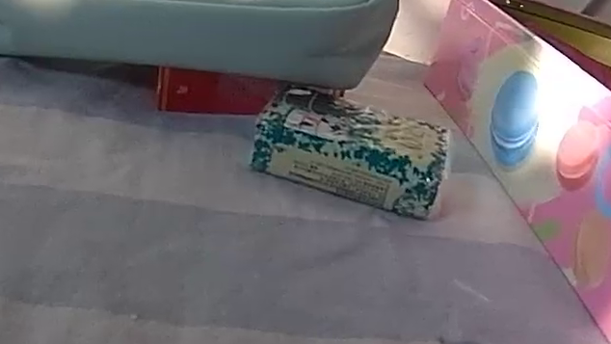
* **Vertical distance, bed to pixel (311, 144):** 0.018 m
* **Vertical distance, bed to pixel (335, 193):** 0.000 m
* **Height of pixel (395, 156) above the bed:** 0.022 m
